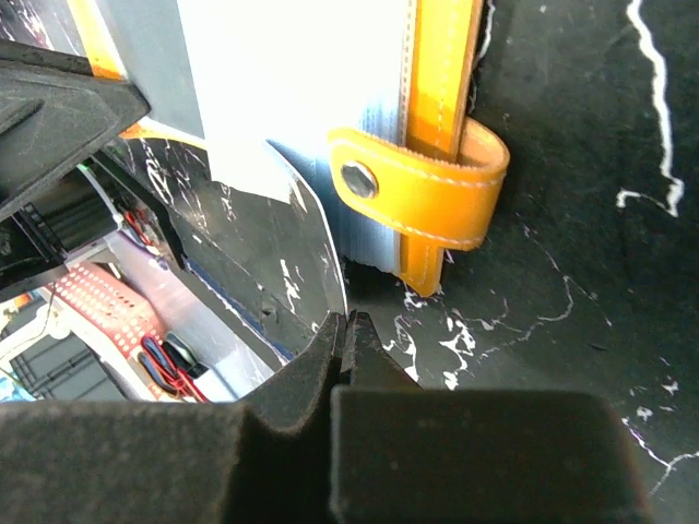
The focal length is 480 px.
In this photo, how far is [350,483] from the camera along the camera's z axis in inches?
1.15

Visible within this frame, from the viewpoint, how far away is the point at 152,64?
0.172m

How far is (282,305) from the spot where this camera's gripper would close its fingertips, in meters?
0.122

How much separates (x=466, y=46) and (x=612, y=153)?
3.3 centimetres

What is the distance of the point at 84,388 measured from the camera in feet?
8.210

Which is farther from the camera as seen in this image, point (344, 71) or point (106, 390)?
point (106, 390)

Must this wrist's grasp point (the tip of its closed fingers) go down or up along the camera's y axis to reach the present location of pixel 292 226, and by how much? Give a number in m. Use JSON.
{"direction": "up", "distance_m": 0.034}

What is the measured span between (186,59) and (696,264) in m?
0.151

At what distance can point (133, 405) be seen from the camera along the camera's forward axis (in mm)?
34

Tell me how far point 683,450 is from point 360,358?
0.080 meters

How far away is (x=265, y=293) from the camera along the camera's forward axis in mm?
277

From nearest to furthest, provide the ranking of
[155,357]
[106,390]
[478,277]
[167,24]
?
[478,277] < [167,24] < [155,357] < [106,390]

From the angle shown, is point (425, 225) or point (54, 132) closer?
point (425, 225)

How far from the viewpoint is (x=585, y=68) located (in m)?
0.076

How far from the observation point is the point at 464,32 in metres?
0.085

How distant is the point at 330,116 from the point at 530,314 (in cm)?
7.2

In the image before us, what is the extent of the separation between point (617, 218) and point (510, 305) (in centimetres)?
4.2

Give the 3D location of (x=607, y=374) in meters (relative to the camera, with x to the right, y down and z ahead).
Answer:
(0.063, 0.027, 0.111)

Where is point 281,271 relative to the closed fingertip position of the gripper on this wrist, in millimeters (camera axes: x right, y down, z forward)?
(-33, -15, 87)

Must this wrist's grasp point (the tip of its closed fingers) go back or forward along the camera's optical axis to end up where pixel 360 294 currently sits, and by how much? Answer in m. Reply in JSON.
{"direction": "forward", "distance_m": 0.036}

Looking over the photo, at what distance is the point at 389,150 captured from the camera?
93 millimetres

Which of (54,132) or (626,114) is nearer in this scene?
(626,114)

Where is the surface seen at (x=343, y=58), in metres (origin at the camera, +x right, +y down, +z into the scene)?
(-0.001, -0.046, 0.107)

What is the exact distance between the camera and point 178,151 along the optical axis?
0.249 meters

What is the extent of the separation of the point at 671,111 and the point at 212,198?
0.217m

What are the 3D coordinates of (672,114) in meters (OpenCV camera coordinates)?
(0.050, -0.023, 0.070)

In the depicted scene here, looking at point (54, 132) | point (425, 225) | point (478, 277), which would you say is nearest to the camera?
point (425, 225)
